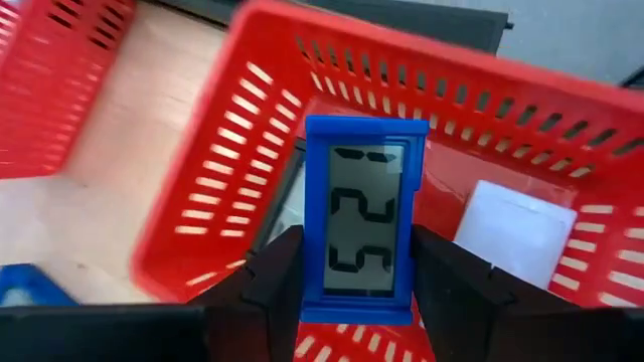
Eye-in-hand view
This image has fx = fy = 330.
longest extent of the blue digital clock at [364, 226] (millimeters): 58
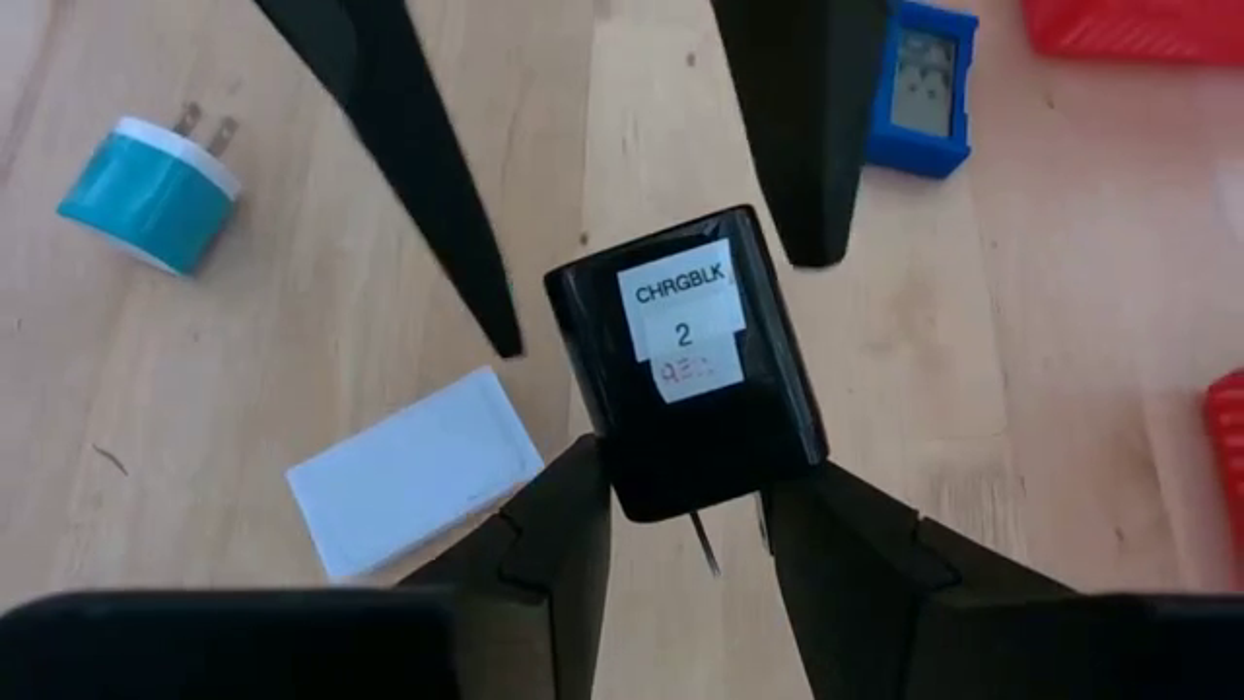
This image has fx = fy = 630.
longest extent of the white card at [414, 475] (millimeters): 62
